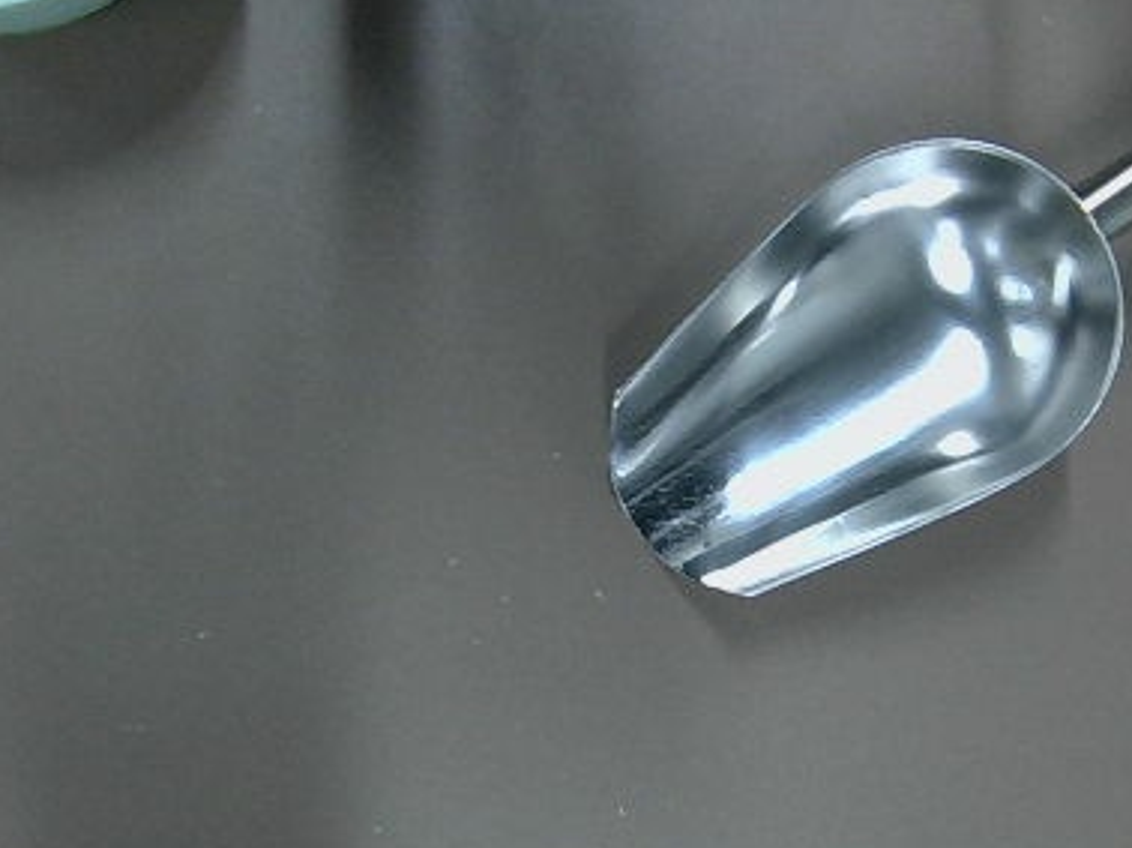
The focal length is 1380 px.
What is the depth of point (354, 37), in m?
0.410
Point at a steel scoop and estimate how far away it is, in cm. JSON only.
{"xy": [908, 346], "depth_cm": 38.3}
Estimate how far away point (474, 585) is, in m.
0.400
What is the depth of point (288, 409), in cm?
40.1
